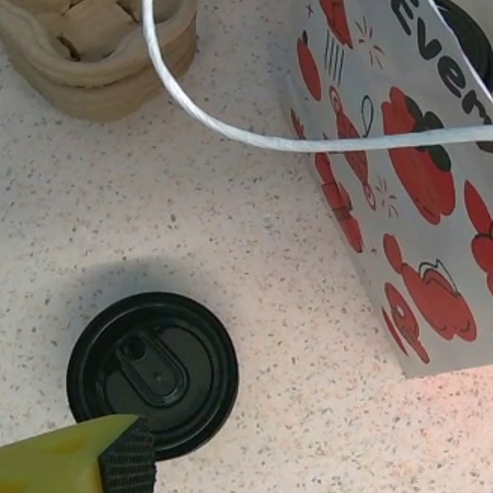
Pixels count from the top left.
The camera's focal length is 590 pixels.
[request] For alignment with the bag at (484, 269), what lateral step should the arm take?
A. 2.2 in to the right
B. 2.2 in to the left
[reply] A
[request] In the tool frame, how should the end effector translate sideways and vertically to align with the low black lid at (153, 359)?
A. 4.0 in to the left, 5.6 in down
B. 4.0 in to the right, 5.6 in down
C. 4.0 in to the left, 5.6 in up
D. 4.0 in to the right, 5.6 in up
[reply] A
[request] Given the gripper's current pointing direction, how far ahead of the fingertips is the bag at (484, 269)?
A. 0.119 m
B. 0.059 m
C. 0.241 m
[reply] A
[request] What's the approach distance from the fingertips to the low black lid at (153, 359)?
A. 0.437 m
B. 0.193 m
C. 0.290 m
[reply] B
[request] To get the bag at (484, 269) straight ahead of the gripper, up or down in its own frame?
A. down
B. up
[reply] A
